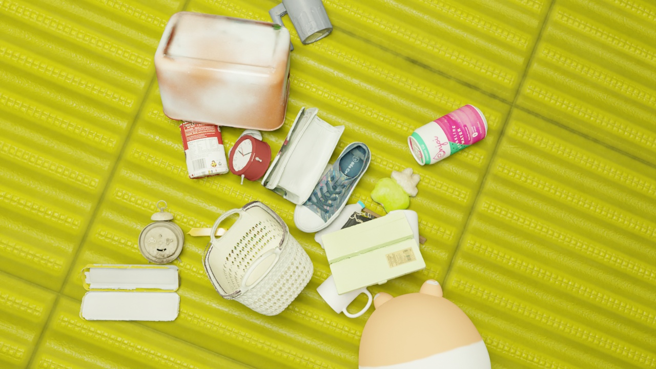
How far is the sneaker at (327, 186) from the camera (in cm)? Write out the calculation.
Edges: (368, 148), (300, 230)
Actual span across the line of sight ≈ 22.7 cm
Span in the image = √((368 - 300)² + (230 - 148)²) = 107 px
Focal length ≈ 470 px
Depth = focal length × actual span / span in the image = 470 × 22.7 / 107 = 99.7 cm
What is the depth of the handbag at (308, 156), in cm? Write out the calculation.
Edges: (317, 108), (272, 191)
Actual span across the line of sight ≈ 20.3 cm
Span in the image = √((317 - 272)² + (191 - 108)²) = 94 px
Depth = focal length × actual span / span in the image = 470 × 20.3 / 94 = 101.5 cm
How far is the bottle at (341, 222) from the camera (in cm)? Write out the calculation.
Edges: (316, 242), (361, 201)
Actual span across the line of sight ≈ 13.8 cm
Span in the image = √((361 - 316)² + (242 - 201)²) = 61 px
Depth = focal length × actual span / span in the image = 470 × 13.8 / 61 = 106.3 cm
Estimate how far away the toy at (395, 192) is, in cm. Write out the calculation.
Edges: (418, 174), (385, 211)
Actual span across the line of sight ≈ 11.5 cm
Span in the image = √((418 - 385)² + (211 - 174)²) = 50 px
Depth = focal length × actual span / span in the image = 470 × 11.5 / 50 = 108.1 cm
